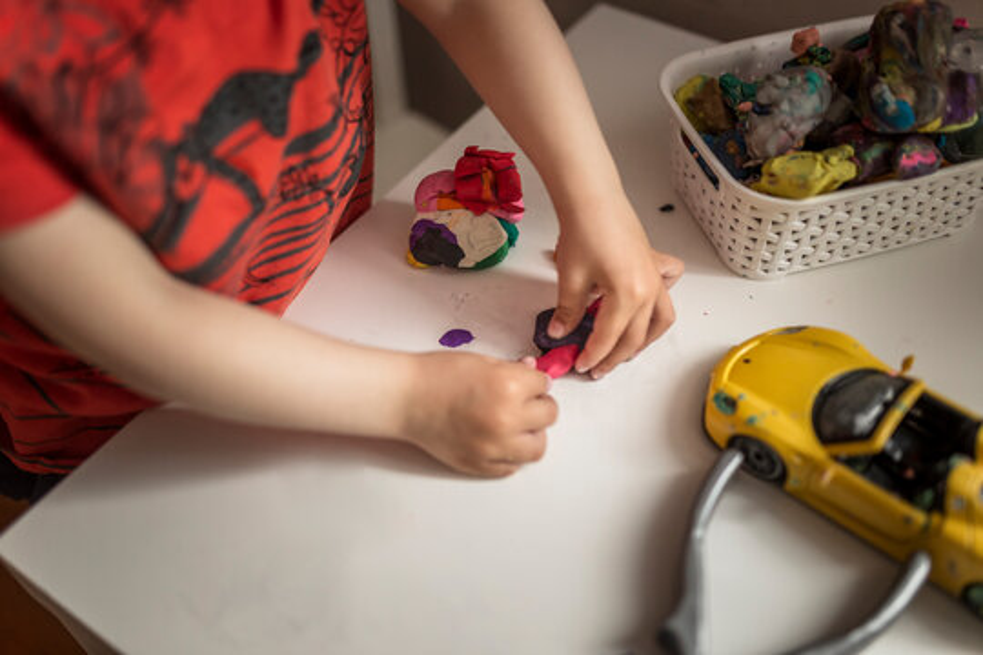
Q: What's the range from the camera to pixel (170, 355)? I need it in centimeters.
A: 47.2cm
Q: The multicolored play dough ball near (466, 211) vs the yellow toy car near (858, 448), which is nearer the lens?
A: The yellow toy car
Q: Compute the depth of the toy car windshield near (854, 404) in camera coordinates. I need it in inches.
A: 19.5in
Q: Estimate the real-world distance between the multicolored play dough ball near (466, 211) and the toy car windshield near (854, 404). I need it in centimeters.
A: 22.9cm
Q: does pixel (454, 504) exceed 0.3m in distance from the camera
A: Yes
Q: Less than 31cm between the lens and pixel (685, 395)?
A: No
